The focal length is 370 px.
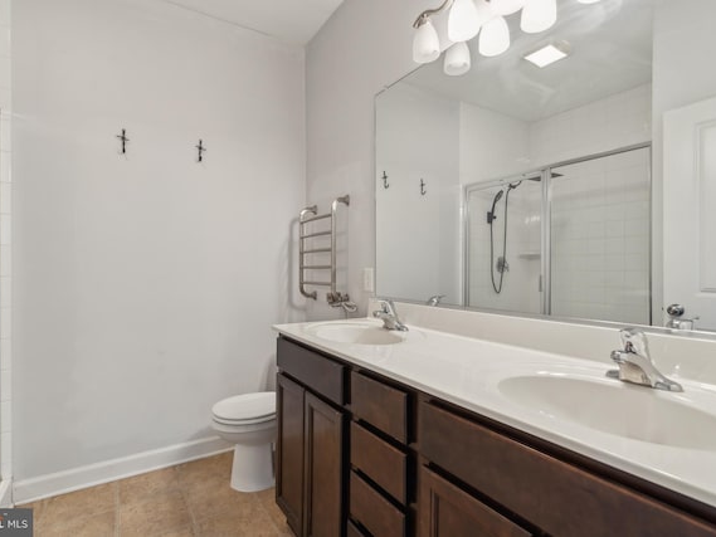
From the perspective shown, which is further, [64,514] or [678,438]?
[64,514]

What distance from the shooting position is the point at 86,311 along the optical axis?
1.85m

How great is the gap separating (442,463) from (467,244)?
0.88 m

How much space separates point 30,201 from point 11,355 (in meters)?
0.73

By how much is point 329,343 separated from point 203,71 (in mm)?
1889

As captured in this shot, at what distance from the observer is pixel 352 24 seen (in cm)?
203

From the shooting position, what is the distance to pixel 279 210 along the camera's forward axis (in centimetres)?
244

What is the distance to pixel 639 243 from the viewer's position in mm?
973

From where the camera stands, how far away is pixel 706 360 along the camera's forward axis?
2.74 ft

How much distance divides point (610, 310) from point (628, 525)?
663 mm

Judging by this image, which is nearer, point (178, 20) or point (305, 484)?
point (305, 484)

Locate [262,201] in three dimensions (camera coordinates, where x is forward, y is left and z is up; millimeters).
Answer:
(2369, 625, 434)

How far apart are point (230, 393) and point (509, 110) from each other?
2.10m

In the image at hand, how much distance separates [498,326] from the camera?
4.20ft

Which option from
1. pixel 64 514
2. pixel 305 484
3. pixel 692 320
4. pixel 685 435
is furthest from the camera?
pixel 64 514

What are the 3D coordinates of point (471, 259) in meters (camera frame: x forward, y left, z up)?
(1.44, -0.44, 0.03)

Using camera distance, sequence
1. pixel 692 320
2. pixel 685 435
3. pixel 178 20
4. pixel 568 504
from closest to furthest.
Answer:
pixel 568 504 → pixel 685 435 → pixel 692 320 → pixel 178 20

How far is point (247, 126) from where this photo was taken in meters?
2.31

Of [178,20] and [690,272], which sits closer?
[690,272]

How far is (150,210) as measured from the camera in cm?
202

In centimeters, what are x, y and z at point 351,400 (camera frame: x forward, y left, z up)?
(110, 2, -40)

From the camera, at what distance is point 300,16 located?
7.22 feet

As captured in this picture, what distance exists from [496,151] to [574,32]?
1.30ft
